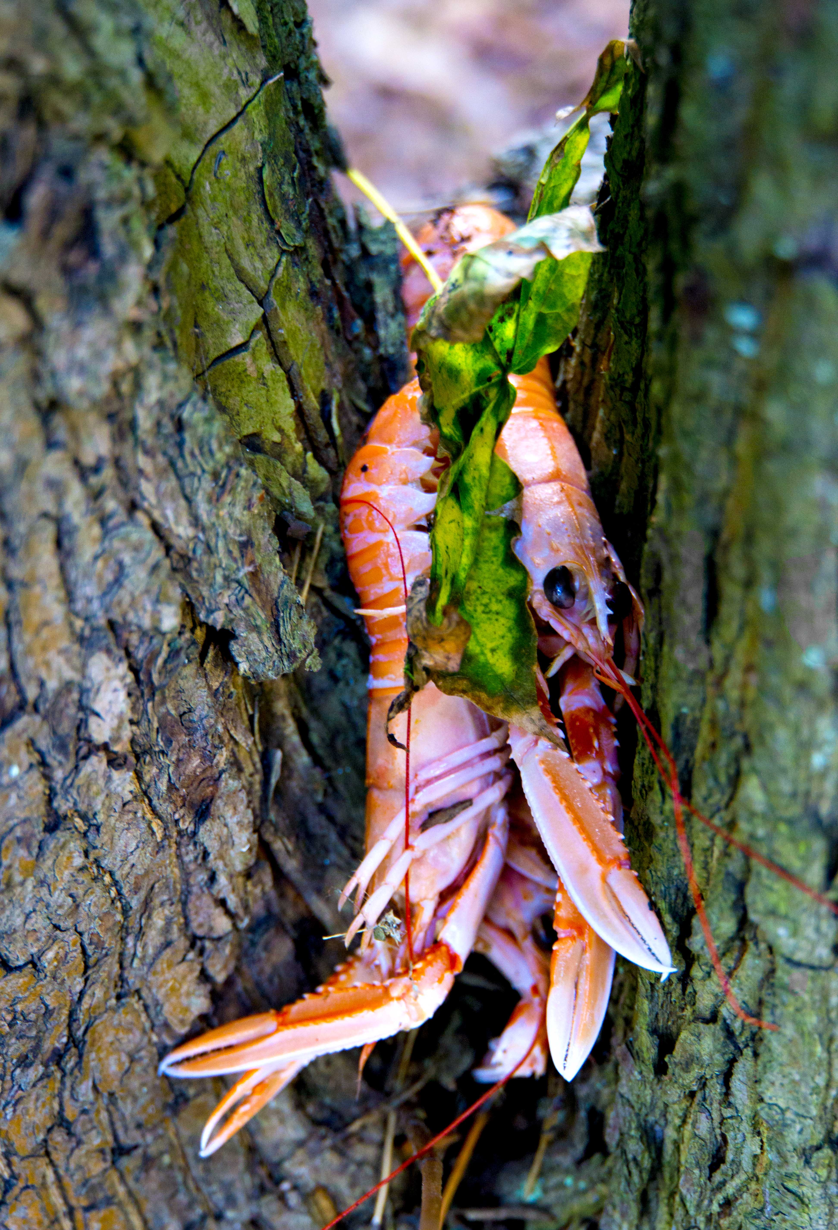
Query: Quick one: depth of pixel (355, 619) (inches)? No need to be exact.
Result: About 10 in.
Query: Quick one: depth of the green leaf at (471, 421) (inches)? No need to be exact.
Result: About 8 in.
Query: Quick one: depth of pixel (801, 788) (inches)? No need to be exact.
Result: About 7 in.
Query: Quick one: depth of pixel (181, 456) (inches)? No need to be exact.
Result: About 7 in.
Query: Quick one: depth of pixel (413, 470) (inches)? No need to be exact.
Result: About 10 in.
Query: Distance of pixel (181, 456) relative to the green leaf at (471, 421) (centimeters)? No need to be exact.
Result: About 6 cm.
